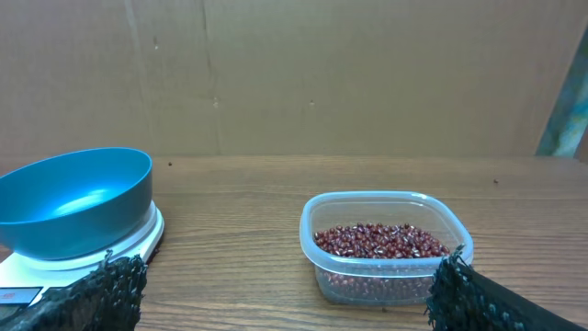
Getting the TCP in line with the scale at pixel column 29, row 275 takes 0.27 m to the left and 0.16 m down.
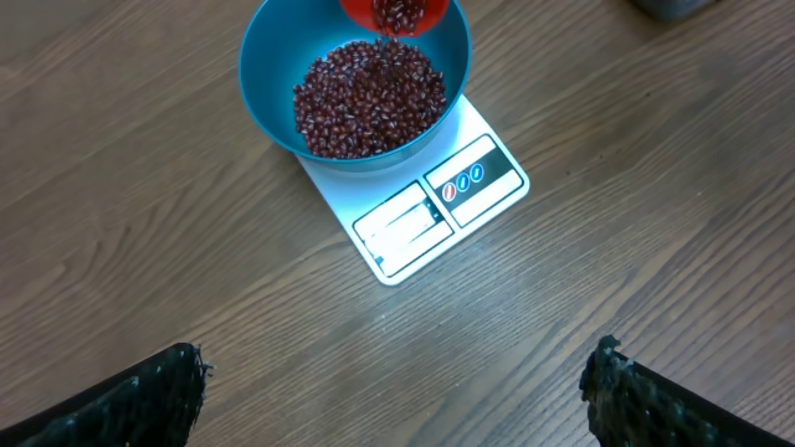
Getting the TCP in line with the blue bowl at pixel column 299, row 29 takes 0.08 m to the left and 0.07 m up.
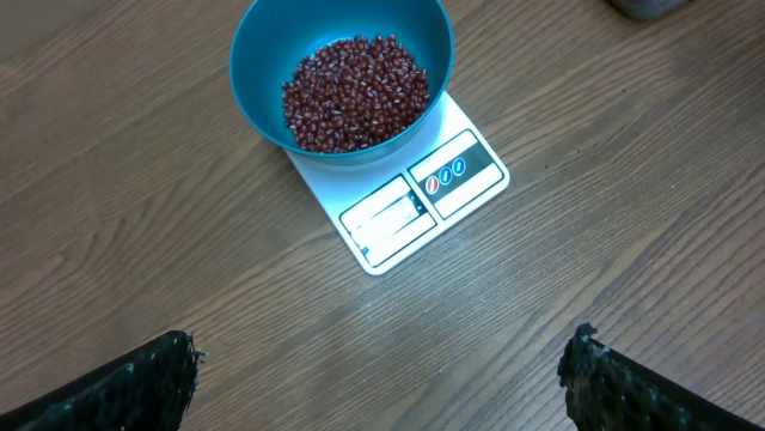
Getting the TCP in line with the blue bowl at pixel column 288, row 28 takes 0.08 m to the left and 0.07 m up.
